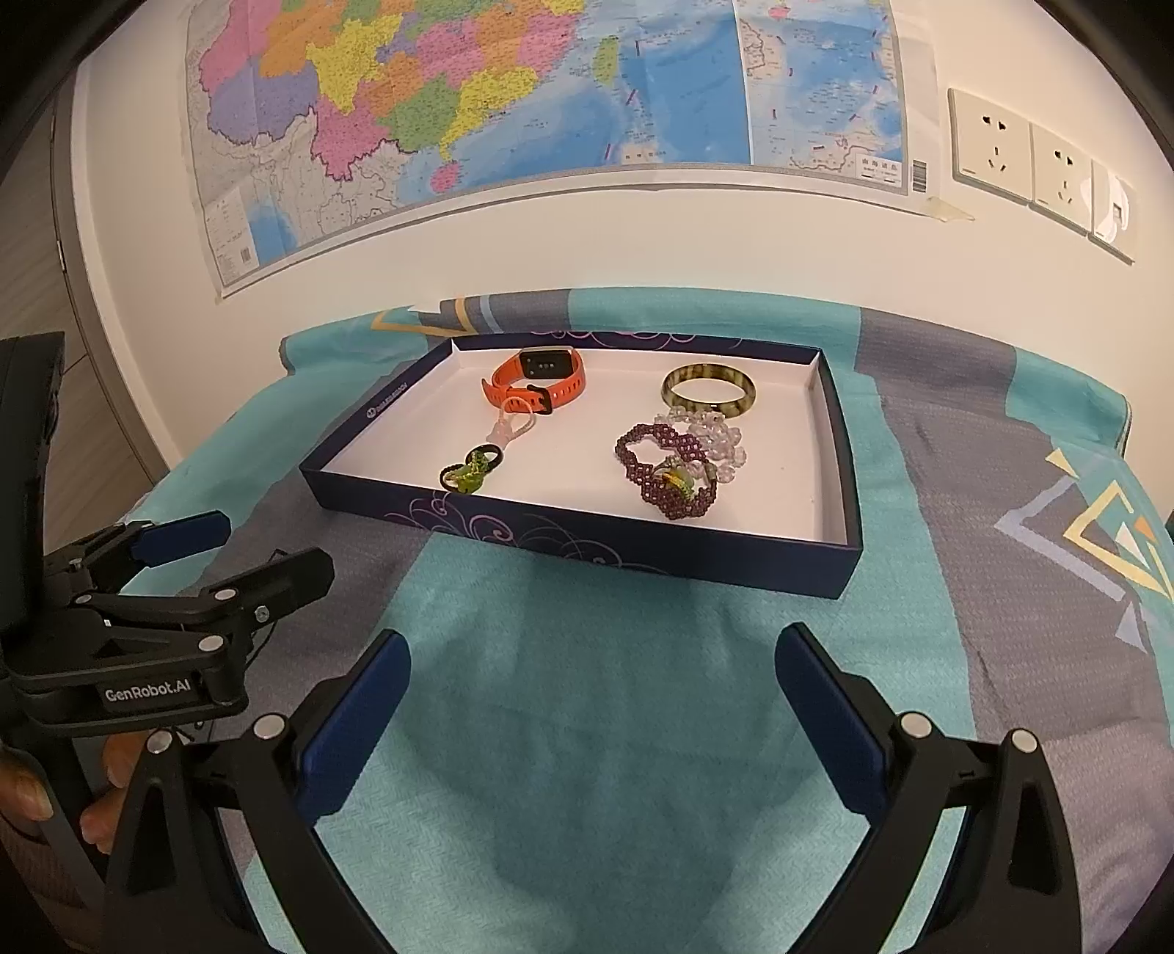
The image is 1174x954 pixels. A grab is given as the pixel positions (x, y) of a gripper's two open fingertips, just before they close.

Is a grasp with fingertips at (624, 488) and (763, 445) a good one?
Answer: Yes

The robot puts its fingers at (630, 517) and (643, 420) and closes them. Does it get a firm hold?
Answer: Yes

